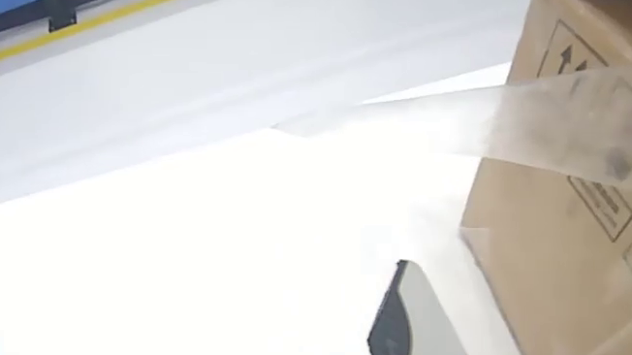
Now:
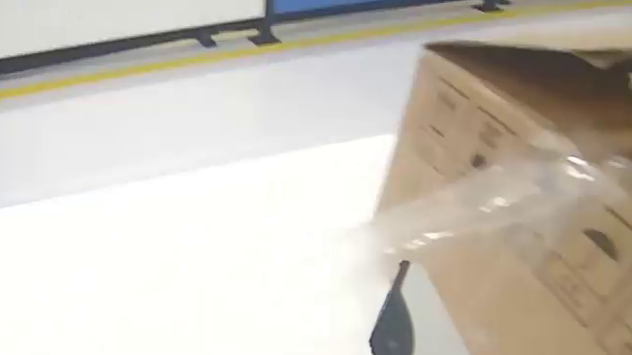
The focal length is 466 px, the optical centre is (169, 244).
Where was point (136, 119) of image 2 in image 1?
[225, 36]
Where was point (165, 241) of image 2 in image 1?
[206, 221]
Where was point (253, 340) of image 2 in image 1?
[295, 353]
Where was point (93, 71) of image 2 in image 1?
out of view
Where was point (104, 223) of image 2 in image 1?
[142, 200]
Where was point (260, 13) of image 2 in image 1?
out of view
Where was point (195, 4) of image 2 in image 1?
out of view
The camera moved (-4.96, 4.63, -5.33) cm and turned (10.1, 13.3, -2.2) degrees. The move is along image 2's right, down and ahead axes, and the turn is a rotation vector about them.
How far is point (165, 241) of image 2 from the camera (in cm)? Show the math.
Same point in image 1: (206, 221)
Lens distortion: small
With the camera's turn undone = (206, 221) rotated by (-10.1, -13.3, 2.2) degrees = (96, 303)
Shift in x = 96 - 165 = -69 px
Pixels from centre = 96 - 169 = -73 px
Depth = (focal length * move right - pixels from centre * move ahead) / shift = (466 * (-4.96) - (-73) * (-5.33)) / (-69) = (-2311.36 - 389.09) / (-69) = -2700.45 / (-69) = 39.1 cm
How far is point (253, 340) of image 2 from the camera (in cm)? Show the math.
Same point in image 1: (295, 353)
Lens distortion: small
With the camera's turn undone = (295, 353) rotated by (-10.1, -13.3, 2.2) degrees = (182, 442)
Shift in y = 442 - 340 = 102 px
Pixels from centre = 442 - 244 = 198 px
Depth = (focal length * move down - pixels from centre * move ahead) / shift = (466 * 4.63 - 198 * (-5.33)) / 102 = (2157.58 - (-1055.34)) / 102 = 3212.92 / 102 = 31.5 cm
